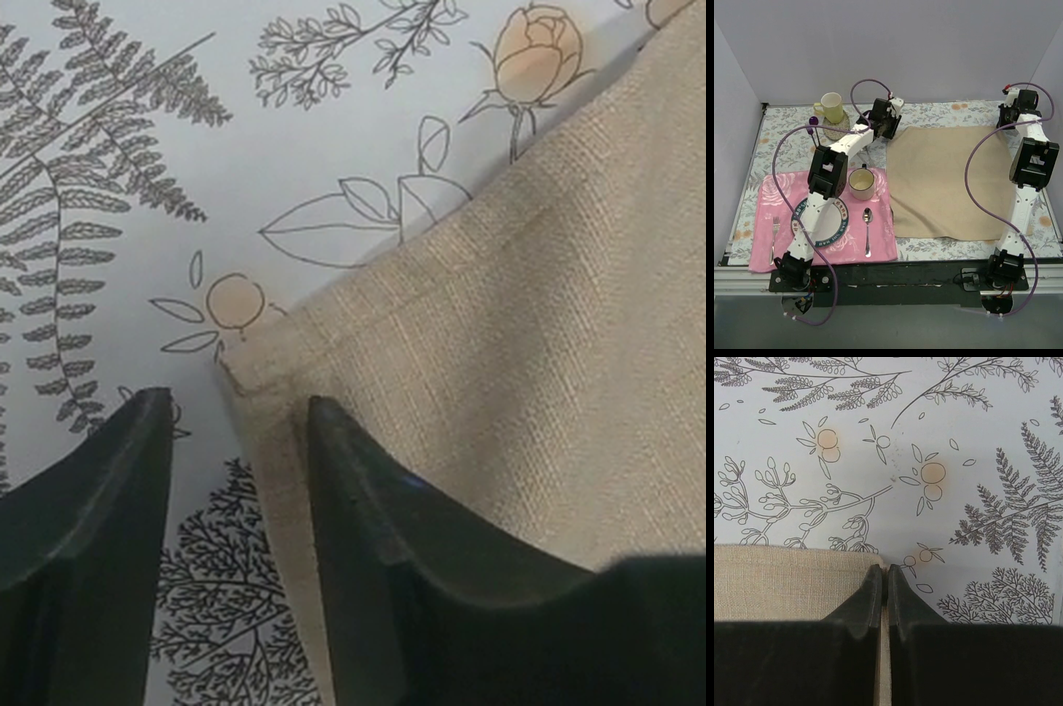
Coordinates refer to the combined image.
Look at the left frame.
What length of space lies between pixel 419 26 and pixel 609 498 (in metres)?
0.095

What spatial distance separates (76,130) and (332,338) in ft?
0.204

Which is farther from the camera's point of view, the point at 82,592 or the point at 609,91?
the point at 609,91

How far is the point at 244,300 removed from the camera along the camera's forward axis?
152 millimetres

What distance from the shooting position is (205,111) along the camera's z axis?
149mm

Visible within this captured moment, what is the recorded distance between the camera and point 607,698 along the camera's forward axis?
3.5 cm

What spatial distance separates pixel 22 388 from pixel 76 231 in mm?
31

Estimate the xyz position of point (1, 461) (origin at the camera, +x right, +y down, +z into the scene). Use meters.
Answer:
(-0.067, 0.021, 0.149)

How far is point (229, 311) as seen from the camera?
0.152 m

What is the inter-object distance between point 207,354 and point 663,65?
10.0 centimetres

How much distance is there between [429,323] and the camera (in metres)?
0.156

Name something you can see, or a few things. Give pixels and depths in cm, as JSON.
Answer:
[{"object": "napkin", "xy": [636, 328], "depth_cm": 15.8}]

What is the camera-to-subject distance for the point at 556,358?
155 mm

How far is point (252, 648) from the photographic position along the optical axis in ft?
0.511

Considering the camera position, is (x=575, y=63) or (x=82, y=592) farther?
(x=575, y=63)

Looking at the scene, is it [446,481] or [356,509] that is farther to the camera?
[446,481]

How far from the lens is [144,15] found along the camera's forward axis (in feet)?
0.481

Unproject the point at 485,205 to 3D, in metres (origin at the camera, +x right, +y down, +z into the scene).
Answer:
(0.024, -0.028, 0.155)
